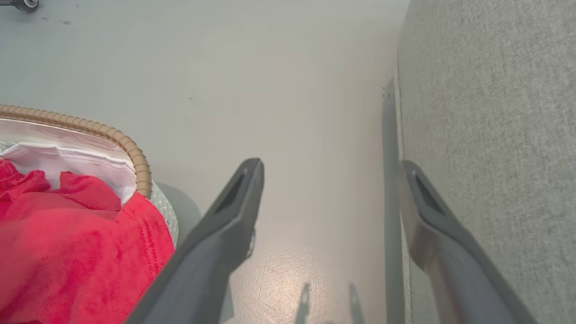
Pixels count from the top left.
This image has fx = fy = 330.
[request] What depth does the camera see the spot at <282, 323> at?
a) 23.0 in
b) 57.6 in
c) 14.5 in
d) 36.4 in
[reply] c)
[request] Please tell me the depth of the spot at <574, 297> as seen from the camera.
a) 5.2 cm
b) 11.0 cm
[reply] b)
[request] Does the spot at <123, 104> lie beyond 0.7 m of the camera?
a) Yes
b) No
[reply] b)
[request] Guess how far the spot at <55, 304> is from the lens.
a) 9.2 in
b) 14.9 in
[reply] a)
